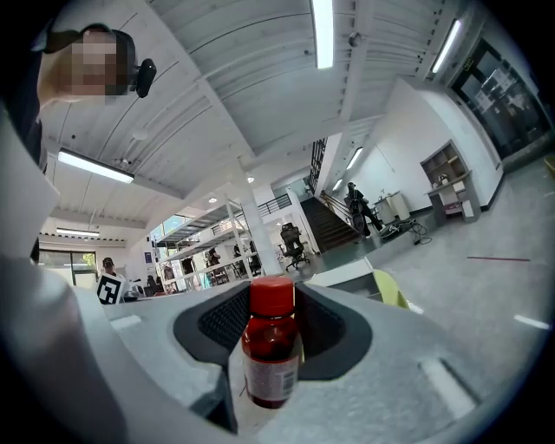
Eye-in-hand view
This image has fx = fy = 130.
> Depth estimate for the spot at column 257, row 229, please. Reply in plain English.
Its depth is about 2.21 m.
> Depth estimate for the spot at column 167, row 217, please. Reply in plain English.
Its depth is about 2.85 m.
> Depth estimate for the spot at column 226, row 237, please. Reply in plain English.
Its depth is about 2.18 m.
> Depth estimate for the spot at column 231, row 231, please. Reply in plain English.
Its depth is about 1.81 m.
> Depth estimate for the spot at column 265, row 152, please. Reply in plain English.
Its depth is about 2.39 m.
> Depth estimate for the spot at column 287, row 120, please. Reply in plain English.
Its depth is about 2.00 m.
